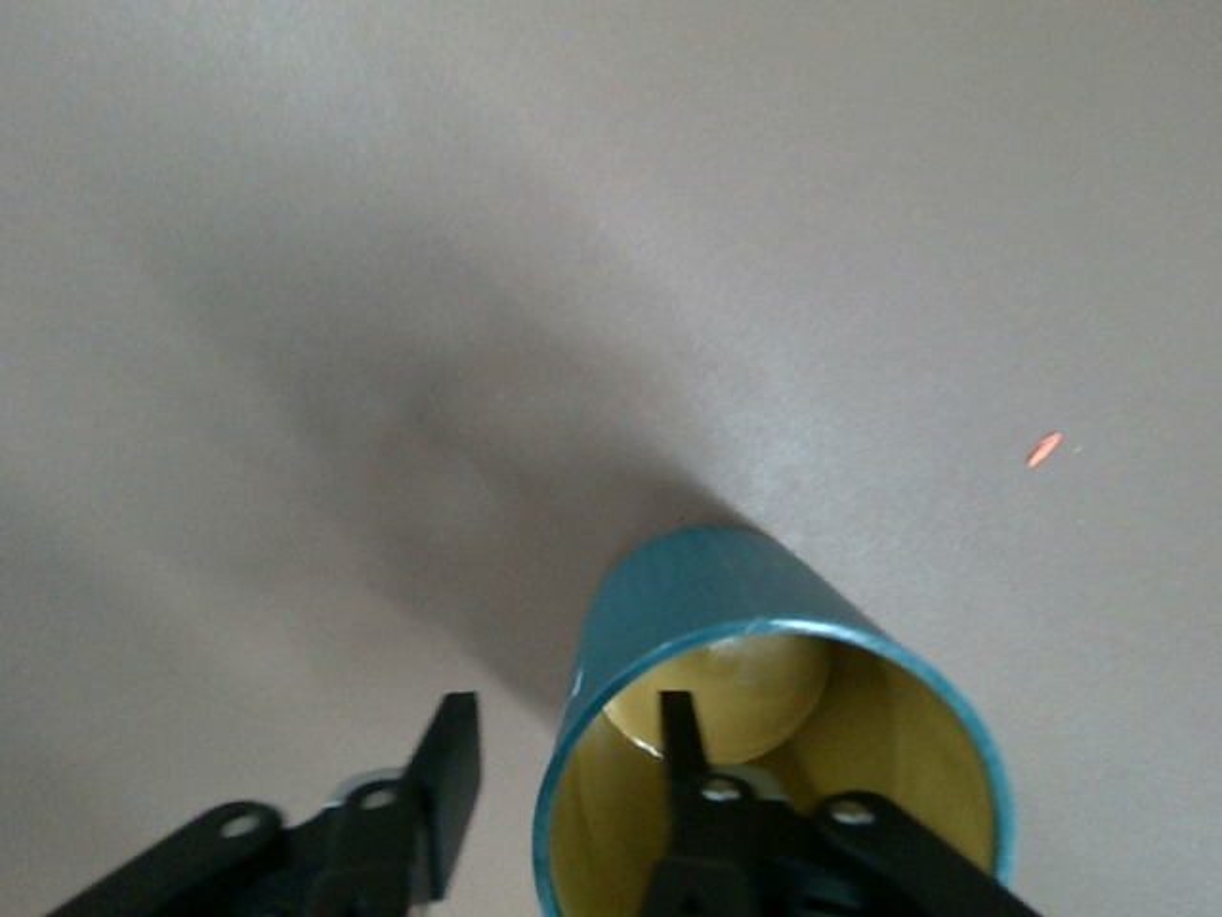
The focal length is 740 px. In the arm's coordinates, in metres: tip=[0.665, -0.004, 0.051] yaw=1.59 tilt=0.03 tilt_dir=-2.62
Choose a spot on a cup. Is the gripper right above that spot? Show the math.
Cup: pixel (736, 583)
Spot straight below the gripper: (566, 730)
Gap right in the picture ≈ 0.036 m
Gap up in the picture ≈ 0.036 m
Picture right, in the arm's axes = (cos(yaw), sin(yaw)) = (cos(1.59), sin(1.59)) = (-0.019, 1.000)
Picture up, in the arm's axes = (-sin(yaw), cos(yaw)) = (-1.000, -0.019)
Move = gap right * picture right + gap up * picture up = 0.036 * (-0.019, 1.000) + 0.036 * (-1.000, -0.019) = (-0.037, 0.035) m
Target = tip + move = (0.665, -0.004) + (-0.037, 0.035) = (0.628, 0.031) m
Distance to move = sqrt((-0.037)^2 + 0.035^2) = 0.051 m
Lined up (within 0.02 m)? 0.051 >= 0.02, so no
